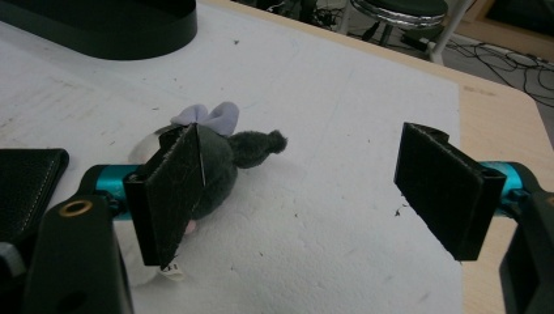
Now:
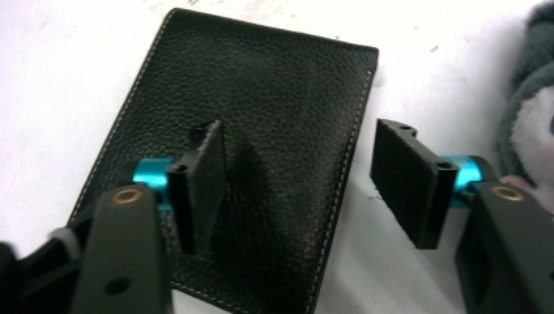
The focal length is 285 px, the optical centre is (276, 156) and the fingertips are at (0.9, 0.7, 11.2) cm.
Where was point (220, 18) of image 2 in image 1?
out of view
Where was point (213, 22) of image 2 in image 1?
out of view
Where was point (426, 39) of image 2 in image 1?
[108, 138]
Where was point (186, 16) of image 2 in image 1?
out of view
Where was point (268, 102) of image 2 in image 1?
out of view
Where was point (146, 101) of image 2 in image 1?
out of view
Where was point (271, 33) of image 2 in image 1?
out of view
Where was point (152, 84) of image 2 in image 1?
out of view
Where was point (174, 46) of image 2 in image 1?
out of view
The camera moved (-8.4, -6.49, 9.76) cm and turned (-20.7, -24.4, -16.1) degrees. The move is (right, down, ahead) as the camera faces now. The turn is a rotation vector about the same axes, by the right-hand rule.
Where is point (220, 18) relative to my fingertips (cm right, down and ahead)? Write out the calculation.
Same point in image 1: out of view, so can't triangulate
Depth ≈ 13.5 cm
Right of the camera = (x - centre x) * depth / focal length = (220 - 276) * 13.5 / 285 = -2.7 cm
Down from the camera = (y - centre y) * depth / focal length = (18 - 156) * 13.5 / 285 = -6.5 cm
Offset = (right, down, depth) - fingertips = (-2.7, -6.5, 13.5) - (0.9, 0.7, 11.2) = (-3.6, -7.2, 2.3) cm
Between the fingers? no
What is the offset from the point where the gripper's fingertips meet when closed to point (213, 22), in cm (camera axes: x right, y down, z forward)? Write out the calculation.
Same point in image 1: out of view, so can't triangulate
Depth ≈ 13.5 cm
Right of the camera = (x - centre x) * depth / focal length = (213 - 276) * 13.5 / 285 = -3.0 cm
Down from the camera = (y - centre y) * depth / focal length = (22 - 156) * 13.5 / 285 = -6.3 cm
Offset = (right, down, depth) - fingertips = (-3.0, -6.3, 13.5) - (0.9, 0.7, 11.2) = (-3.9, -7.0, 2.3) cm
Between the fingers? no
